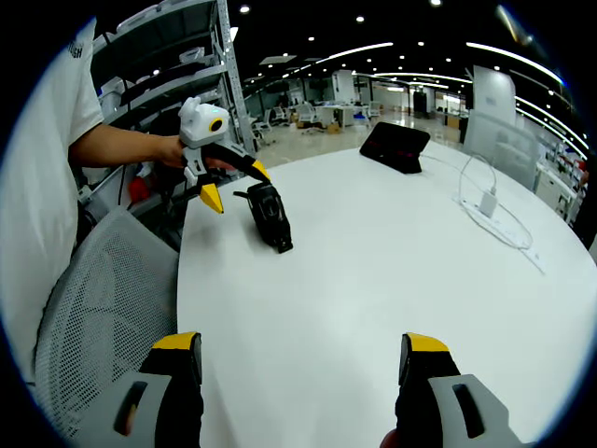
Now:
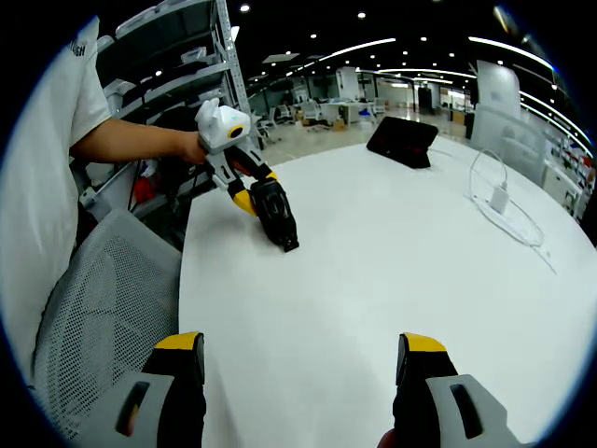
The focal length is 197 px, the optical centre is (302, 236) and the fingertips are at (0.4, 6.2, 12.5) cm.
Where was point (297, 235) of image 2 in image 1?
[291, 237]
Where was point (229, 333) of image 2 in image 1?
[223, 333]
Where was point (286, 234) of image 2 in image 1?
[281, 236]
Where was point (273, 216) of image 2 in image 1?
[269, 218]
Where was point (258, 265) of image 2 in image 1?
[253, 266]
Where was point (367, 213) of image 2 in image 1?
[360, 216]
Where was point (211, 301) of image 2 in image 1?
[208, 300]
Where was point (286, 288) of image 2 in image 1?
[281, 288]
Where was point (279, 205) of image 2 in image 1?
[274, 208]
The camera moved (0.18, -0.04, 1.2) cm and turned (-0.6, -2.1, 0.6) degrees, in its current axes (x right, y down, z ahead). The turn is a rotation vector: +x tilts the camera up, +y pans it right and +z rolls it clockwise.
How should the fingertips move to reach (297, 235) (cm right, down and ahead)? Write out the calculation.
Same point in image 1: (291, 237)
Lens distortion: small
Without the rotation = (291, 237) rotated by (0.6, 2.1, -0.6) degrees = (298, 235)
Shift in x = 298 - 297 = 1 px, too small to triangulate
Depth by eye ≈ 29.9 cm
Right of the camera = (x - centre x) * depth / focal length = (297 - 302) * 29.9 / 197 = -0.8 cm
Down from the camera = (y - centre y) * depth / focal length = (235 - 236) * 29.9 / 197 = -0.2 cm
Offset = (right, down, depth) - fingertips = (-0.8, -0.2, 29.9) - (0.4, 6.2, 12.5) = (-1.2, -6.4, 17.4) cm
Between the fingers? no
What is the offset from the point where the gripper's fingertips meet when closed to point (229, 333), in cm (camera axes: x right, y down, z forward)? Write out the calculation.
Same point in image 1: (223, 333)
Lens distortion: too large to triangulate
Depth by eye ≈ 18.9 cm
Right of the camera ≈ -8.1 cm
Down from the camera ≈ 10.7 cm
Offset = (right, down, depth) - fingertips = (-8.1, 10.7, 18.9) - (0.4, 6.2, 12.5) = (-8.5, 4.5, 6.4) cm
Between the fingers? no
